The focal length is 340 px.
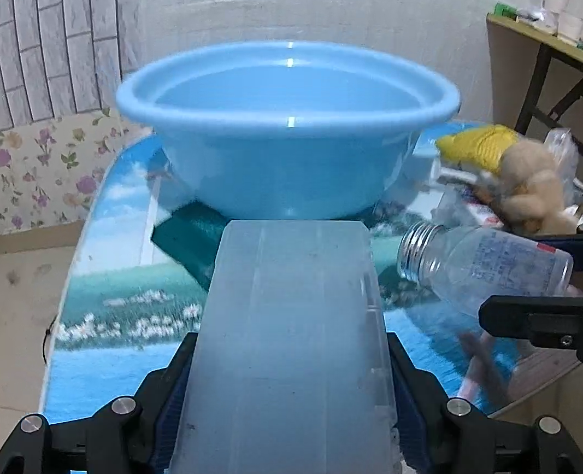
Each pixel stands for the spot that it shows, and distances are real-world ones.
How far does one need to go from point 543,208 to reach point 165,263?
246 millimetres

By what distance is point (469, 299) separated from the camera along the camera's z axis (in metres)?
0.131

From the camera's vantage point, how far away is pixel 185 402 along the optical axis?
8.0 centimetres

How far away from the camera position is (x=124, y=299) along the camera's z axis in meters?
0.181

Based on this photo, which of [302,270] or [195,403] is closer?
[195,403]

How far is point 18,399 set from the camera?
0.579m

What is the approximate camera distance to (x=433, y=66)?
77.6cm

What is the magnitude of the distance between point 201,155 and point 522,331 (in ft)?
0.586

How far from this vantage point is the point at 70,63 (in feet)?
2.007

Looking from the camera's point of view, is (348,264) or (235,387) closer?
(235,387)

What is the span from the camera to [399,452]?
2.74 inches

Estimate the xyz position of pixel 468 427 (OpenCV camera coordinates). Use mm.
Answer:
(42, 44, 61)

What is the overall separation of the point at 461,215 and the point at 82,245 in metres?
0.275

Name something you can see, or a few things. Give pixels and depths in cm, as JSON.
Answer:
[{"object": "frosted plastic box", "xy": [287, 325], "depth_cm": 9.9}, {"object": "bottle", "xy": [482, 262], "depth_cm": 12.6}, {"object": "dark green packet", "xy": [188, 232], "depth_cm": 21.6}, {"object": "light blue basin", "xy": [287, 128], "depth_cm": 13.8}]

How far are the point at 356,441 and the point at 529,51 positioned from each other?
117.9 cm

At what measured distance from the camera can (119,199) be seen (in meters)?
0.259

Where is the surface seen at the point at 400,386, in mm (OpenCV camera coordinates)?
(30, 41, 82)

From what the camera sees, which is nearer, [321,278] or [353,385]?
[353,385]
